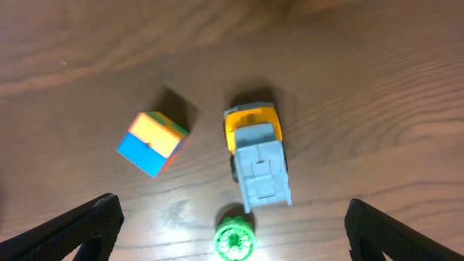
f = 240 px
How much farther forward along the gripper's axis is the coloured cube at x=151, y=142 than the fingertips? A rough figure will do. 142 mm
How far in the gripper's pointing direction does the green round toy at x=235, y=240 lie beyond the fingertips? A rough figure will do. 123 mm
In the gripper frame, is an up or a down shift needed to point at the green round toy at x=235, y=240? down
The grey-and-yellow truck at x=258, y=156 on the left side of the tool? no
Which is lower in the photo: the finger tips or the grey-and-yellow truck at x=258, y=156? the finger tips
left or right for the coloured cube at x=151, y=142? left
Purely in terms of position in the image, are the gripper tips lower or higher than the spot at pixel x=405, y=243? higher
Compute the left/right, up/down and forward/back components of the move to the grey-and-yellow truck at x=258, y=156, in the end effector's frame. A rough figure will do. 25 mm right, 39 mm down, 111 mm forward
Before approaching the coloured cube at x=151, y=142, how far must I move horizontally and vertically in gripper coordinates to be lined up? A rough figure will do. 81 mm left, 41 mm down
